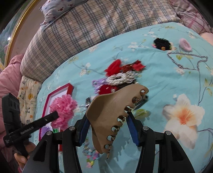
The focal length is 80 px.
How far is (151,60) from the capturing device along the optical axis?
0.21m

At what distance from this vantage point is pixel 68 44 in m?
0.39

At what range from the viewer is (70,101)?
0.18 metres

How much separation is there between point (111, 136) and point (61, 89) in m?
0.37

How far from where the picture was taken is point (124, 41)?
32.1cm

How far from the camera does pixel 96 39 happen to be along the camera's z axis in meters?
0.40

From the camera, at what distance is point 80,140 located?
6.7 centimetres

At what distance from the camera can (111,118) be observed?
9.7 cm

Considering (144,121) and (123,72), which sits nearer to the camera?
(144,121)

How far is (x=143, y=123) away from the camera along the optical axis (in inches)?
5.58

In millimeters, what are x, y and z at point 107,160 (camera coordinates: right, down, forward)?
(-1, 145, 126)

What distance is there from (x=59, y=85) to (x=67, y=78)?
0.250ft

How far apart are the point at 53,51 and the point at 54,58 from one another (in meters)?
0.05

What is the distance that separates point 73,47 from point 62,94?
284mm

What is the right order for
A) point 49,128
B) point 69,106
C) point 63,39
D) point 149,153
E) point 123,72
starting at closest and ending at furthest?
point 149,153
point 69,106
point 123,72
point 49,128
point 63,39

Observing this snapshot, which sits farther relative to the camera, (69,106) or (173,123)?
(69,106)

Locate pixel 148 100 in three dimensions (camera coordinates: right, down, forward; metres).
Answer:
(0.088, 0.020, 0.162)
